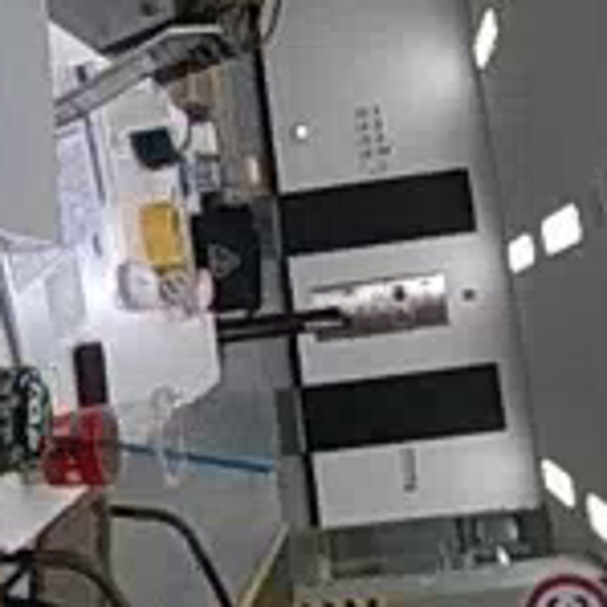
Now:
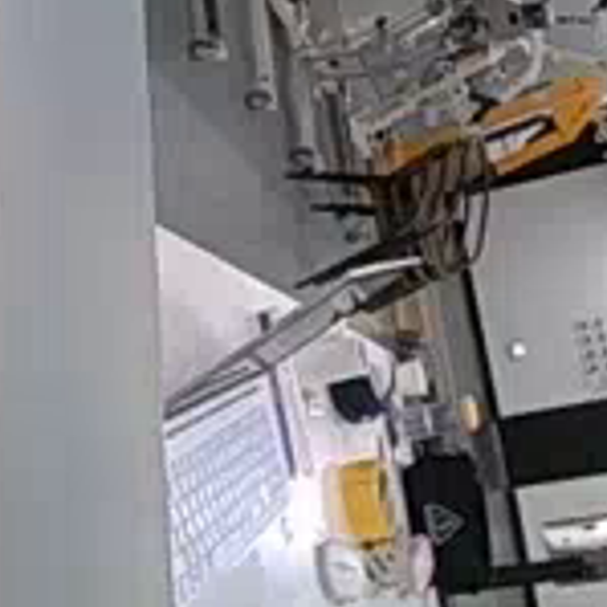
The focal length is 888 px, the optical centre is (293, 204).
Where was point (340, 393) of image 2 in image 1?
[143, 142]
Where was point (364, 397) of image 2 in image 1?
[164, 146]
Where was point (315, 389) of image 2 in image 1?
[122, 137]
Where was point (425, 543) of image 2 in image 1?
[208, 276]
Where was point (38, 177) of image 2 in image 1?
out of view
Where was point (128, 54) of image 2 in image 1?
out of view
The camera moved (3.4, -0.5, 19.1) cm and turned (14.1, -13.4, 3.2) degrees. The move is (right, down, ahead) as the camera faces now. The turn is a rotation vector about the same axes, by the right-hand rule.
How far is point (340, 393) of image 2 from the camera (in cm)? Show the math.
In image 1: (143, 142)
Lens distortion: small
Corrected for the turn = (143, 142) rotated by (-14.1, 13.4, -3.2) degrees = (355, 365)
Parallax in y = 365 - 393 = -28 px
Pixels from centre = 365 - 204 = 161 px
Depth = (focal length · move down - pixels from centre · move ahead) / parallax = (888 · (-0.5) - 161 · 19.1) / (-28) = (-444 - 3075.1) / (-28) = -3519.1 / (-28) = 125.7 cm
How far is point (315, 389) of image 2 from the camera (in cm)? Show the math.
In image 1: (122, 137)
Lens distortion: small
Corrected for the turn = (122, 137) rotated by (-14.1, 13.4, -3.2) degrees = (335, 361)
Parallax in y = 361 - 389 = -28 px
Pixels from centre = 361 - 204 = 157 px
Depth = (focal length · move down - pixels from centre · move ahead) / parallax = (888 · (-0.5) - 157 · 19.1) / (-28) = (-444 - 2998.7) / (-28) = -3442.7 / (-28) = 123.0 cm
